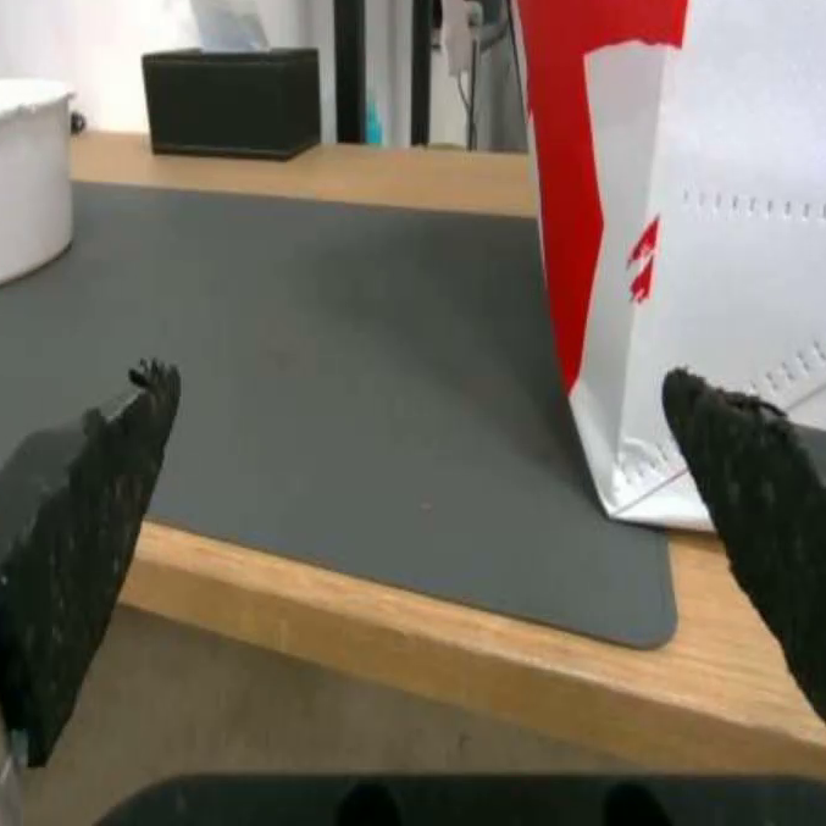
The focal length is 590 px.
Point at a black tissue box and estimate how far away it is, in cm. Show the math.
Pixel: (250, 104)
Edges: (148, 105), (319, 103)
Size in pixels = sqrt((319 - 148)**2 + (105 - 103)**2) = 171 px
Physical size ~ 22.7 cm
Distance = focal length * physical size / size in pixels = 590 * 22.7 / 171 = 78.3 cm
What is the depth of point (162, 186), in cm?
66.9
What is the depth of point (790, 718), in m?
0.18
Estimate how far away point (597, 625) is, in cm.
20.1
